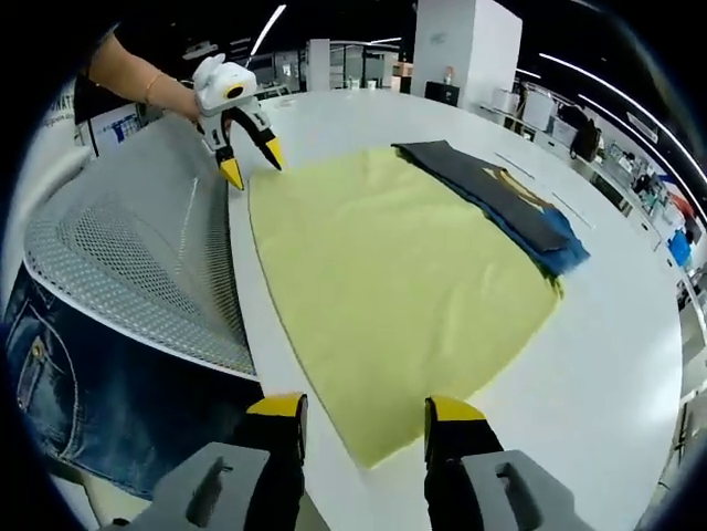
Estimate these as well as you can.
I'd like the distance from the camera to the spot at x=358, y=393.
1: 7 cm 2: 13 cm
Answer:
2
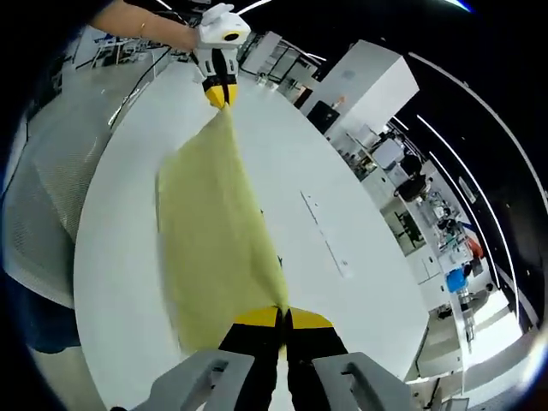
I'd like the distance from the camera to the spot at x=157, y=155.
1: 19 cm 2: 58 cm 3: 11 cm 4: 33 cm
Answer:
4
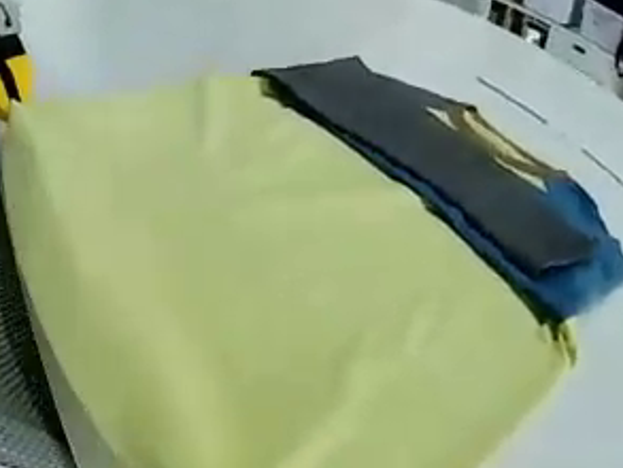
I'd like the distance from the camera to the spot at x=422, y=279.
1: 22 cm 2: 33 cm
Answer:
1
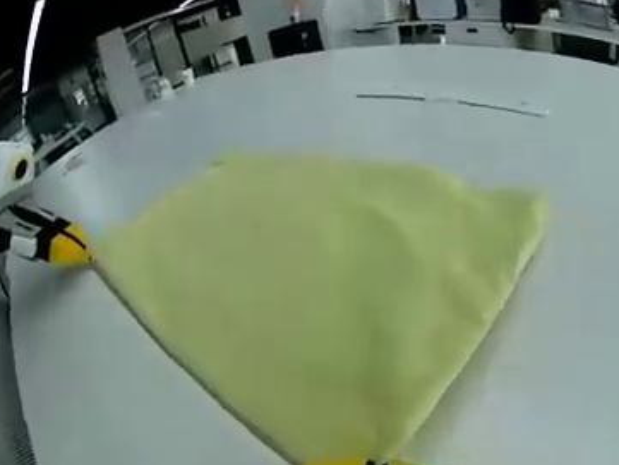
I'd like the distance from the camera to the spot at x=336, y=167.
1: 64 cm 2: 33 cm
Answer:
2
